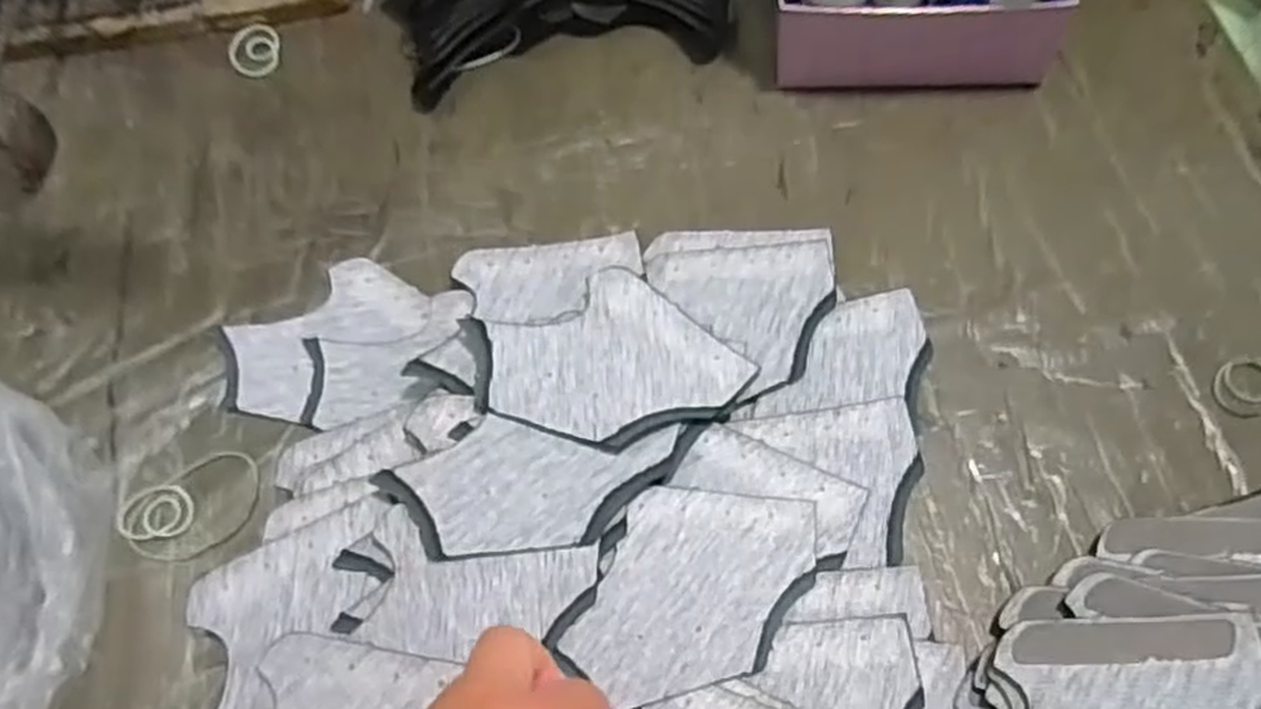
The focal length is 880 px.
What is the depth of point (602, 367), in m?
0.455
